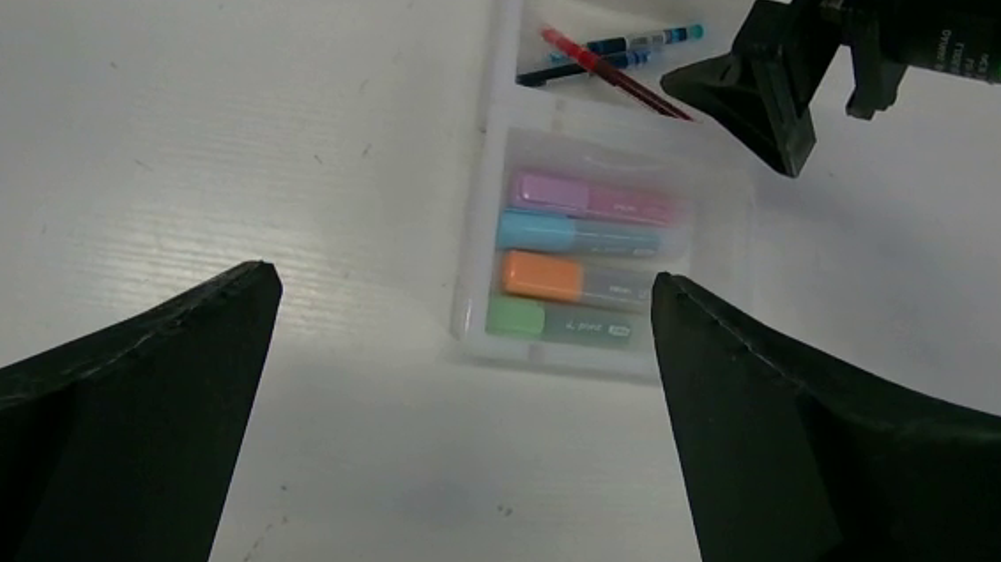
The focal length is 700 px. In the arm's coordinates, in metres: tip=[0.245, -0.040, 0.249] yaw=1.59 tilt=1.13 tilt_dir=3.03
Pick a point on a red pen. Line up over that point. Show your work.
Red pen: pixel (591, 62)
Spot straight below the gripper: (360, 334)
Gap right in the image ~ 0.130 m
Gap up in the image ~ 0.167 m
Image right, in the arm's axes = (cos(yaw), sin(yaw)) = (cos(1.59), sin(1.59)) = (-0.019, 1.000)
Image up, in the arm's axes = (-sin(yaw), cos(yaw)) = (-1.000, -0.019)
Move = gap right * image right + gap up * image up = 0.130 * (-0.019, 1.000) + 0.167 * (-1.000, -0.019) = (-0.169, 0.127) m
Goal = tip + move = (0.245, -0.040) + (-0.169, 0.127) = (0.076, 0.087) m
Distance to move = sqrt((-0.169)**2 + 0.127**2) = 0.211 m
Lined up before the move (within 0.02 m)? 0.211 >= 0.02, so no
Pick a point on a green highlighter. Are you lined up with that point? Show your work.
Green highlighter: pixel (513, 315)
Spot straight below the gripper: (360, 334)
Gap right in the image ~ 0.080 m
Gap up in the image ~ 0.011 m
Image right, in the arm's axes = (cos(yaw), sin(yaw)) = (cos(1.59), sin(1.59)) = (-0.019, 1.000)
Image up, in the arm's axes = (-sin(yaw), cos(yaw)) = (-1.000, -0.019)
Move = gap right * image right + gap up * image up = 0.080 * (-0.019, 1.000) + 0.011 * (-1.000, -0.019) = (-0.013, 0.080) m
Goal = tip + move = (0.245, -0.040) + (-0.013, 0.080) = (0.232, 0.040) m
Distance to move = sqrt((-0.013)**2 + 0.080**2) = 0.081 m
Lined up (within 0.02 m)? 0.081 >= 0.02, so no
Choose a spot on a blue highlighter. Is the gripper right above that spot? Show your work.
Blue highlighter: pixel (526, 230)
Spot straight below the gripper: (360, 334)
Gap right in the image ~ 0.086 m
Gap up in the image ~ 0.057 m
Image right, in the arm's axes = (cos(yaw), sin(yaw)) = (cos(1.59), sin(1.59)) = (-0.019, 1.000)
Image up, in the arm's axes = (-sin(yaw), cos(yaw)) = (-1.000, -0.019)
Move = gap right * image right + gap up * image up = 0.086 * (-0.019, 1.000) + 0.057 * (-1.000, -0.019) = (-0.059, 0.085) m
Goal = tip + move = (0.245, -0.040) + (-0.059, 0.085) = (0.186, 0.045) m
Distance to move = sqrt((-0.059)**2 + 0.085**2) = 0.103 m
Lined up (within 0.02 m)? 0.103 >= 0.02, so no
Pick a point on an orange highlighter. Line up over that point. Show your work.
Orange highlighter: pixel (542, 278)
Spot straight below the gripper: (360, 334)
Gap right in the image ~ 0.096 m
Gap up in the image ~ 0.032 m
Image right, in the arm's axes = (cos(yaw), sin(yaw)) = (cos(1.59), sin(1.59)) = (-0.019, 1.000)
Image up, in the arm's axes = (-sin(yaw), cos(yaw)) = (-1.000, -0.019)
Move = gap right * image right + gap up * image up = 0.096 * (-0.019, 1.000) + 0.032 * (-1.000, -0.019) = (-0.034, 0.095) m
Goal = tip + move = (0.245, -0.040) + (-0.034, 0.095) = (0.211, 0.055) m
Distance to move = sqrt((-0.034)**2 + 0.095**2) = 0.101 m
Lined up before the move (within 0.02 m)? 0.101 >= 0.02, so no
